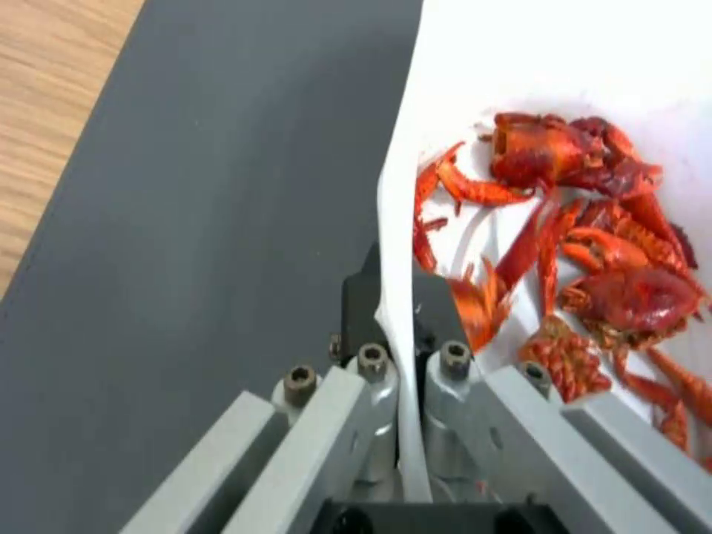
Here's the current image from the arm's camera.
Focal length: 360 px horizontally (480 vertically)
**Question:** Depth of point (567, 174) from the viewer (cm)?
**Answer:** 20 centimetres

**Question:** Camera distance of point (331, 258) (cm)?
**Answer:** 19 centimetres

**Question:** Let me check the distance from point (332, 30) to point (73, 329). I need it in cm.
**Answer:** 19 centimetres

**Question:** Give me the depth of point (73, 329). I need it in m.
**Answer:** 0.16 metres

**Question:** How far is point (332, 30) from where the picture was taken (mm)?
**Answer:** 238 millimetres

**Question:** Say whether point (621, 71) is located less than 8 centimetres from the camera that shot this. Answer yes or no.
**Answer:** no

